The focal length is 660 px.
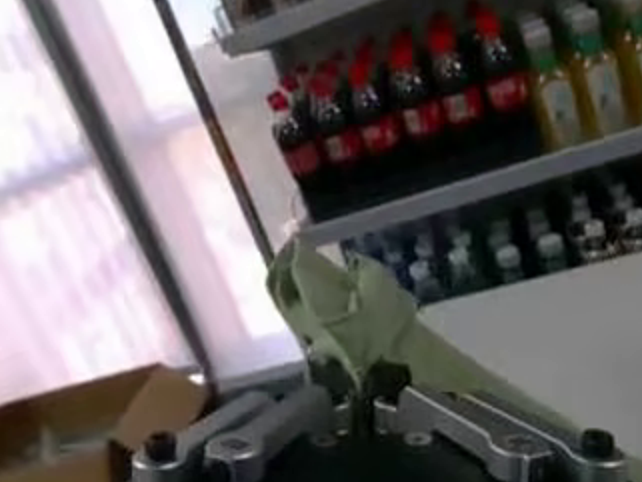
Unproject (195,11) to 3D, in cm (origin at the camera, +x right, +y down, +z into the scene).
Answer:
(-29.7, -54.0, 152.8)

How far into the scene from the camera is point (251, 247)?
193.2 cm

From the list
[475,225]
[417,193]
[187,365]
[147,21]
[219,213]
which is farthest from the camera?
[187,365]

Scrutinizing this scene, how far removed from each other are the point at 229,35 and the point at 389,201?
384 millimetres

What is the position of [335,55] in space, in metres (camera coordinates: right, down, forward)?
(0.027, -0.365, 1.283)

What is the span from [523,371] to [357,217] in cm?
67.3

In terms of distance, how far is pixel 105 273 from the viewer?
6.894 feet

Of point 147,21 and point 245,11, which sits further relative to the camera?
point 147,21

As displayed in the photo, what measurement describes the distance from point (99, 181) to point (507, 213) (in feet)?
4.088

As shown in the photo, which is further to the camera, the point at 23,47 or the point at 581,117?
the point at 23,47

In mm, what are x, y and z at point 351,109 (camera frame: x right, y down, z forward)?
(50, -222, 1102)

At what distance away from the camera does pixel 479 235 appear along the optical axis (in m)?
1.247

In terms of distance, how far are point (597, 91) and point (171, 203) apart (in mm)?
1289

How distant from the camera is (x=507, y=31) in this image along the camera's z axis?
1081mm

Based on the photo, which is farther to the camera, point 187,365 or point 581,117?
point 187,365

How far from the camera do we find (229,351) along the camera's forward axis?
213.5 centimetres

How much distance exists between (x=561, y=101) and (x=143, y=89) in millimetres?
1199

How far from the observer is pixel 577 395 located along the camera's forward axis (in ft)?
1.436

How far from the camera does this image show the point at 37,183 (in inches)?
79.30

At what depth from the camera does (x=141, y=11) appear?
1.711 m

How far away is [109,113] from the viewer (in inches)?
73.55

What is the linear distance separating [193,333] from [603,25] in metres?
1.517

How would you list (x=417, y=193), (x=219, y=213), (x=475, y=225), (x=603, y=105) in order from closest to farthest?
1. (x=603, y=105)
2. (x=417, y=193)
3. (x=475, y=225)
4. (x=219, y=213)
